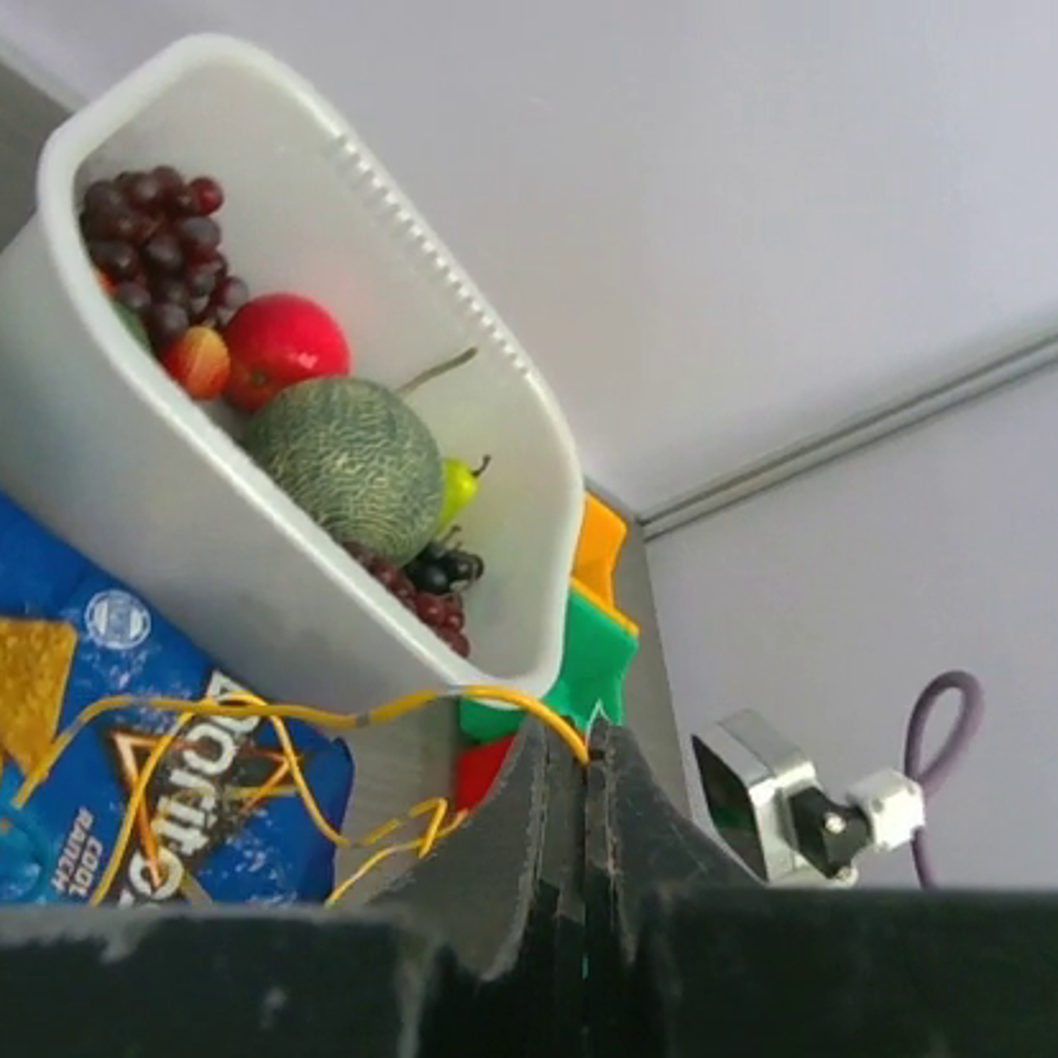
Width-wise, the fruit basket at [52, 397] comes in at 13 inches.
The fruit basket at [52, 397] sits 16 inches from the camera.
